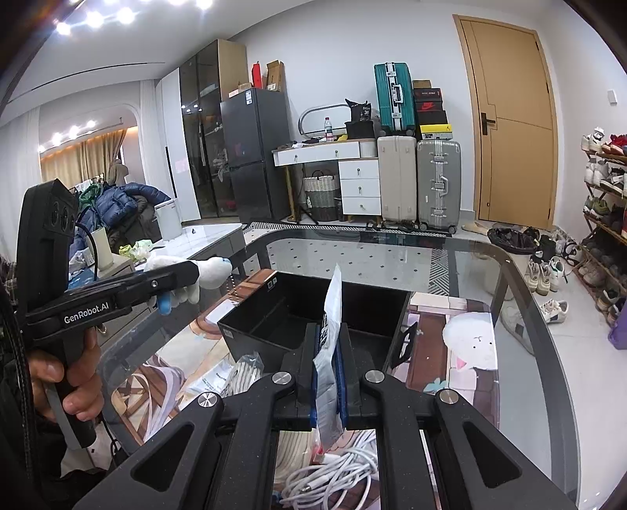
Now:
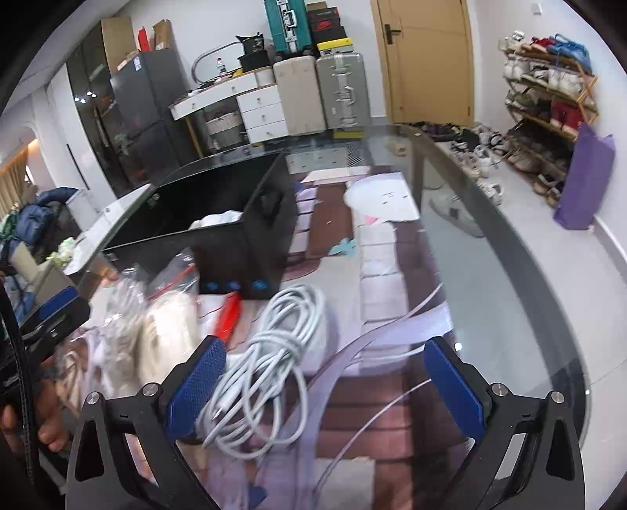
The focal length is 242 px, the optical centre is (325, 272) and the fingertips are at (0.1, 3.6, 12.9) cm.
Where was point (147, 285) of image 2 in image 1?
[262, 374]
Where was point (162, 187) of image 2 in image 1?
[281, 273]
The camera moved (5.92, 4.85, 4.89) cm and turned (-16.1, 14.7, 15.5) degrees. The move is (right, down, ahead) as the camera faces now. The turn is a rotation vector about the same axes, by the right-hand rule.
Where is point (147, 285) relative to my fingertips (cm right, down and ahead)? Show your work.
In image 1: (262, 374)
Lens distortion: too large to triangulate
Depth by eye ~ 16.1 cm
Right of the camera ~ -14.9 cm
Down from the camera ~ 1.1 cm
From the fingertips = (right, down, depth) - fingertips = (-14.9, 1.1, 16.1) - (0.1, 3.6, 12.9) = (-15.0, -2.5, 3.2) cm
Between the fingers? no
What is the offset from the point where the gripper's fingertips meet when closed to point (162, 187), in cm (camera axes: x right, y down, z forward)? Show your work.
In image 1: (281, 273)
Lens distortion: too large to triangulate
Depth by eye ~ 23.4 cm
Right of the camera ~ -20.1 cm
Down from the camera ~ -10.4 cm
From the fingertips = (right, down, depth) - fingertips = (-20.1, -10.4, 23.4) - (0.1, 3.6, 12.9) = (-20.2, -14.0, 10.5) cm
Between the fingers? no
